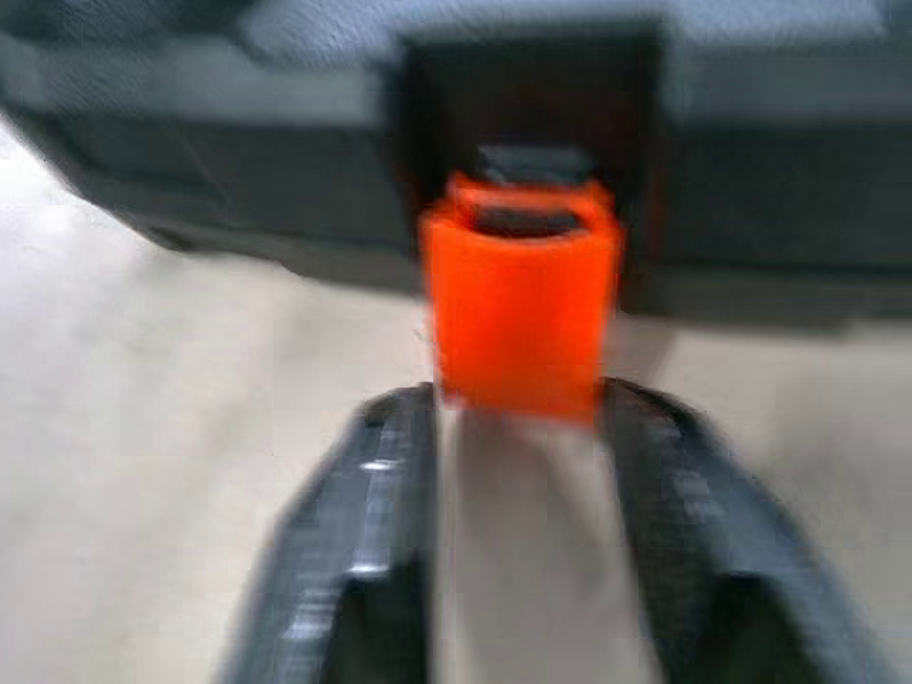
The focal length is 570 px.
Does the orange latch measure less than 5 cm from side to side? Answer yes or no. -> Yes
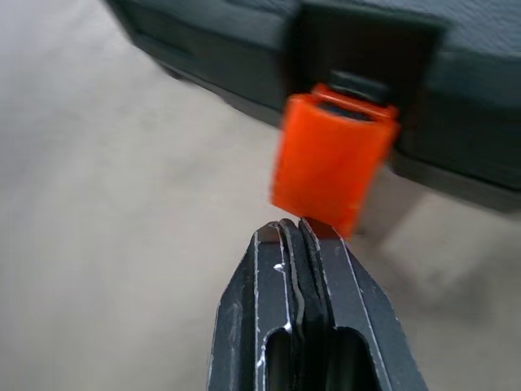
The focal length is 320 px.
Does the latch measure less than 1 cm from side to side? Answer yes or no. -> No
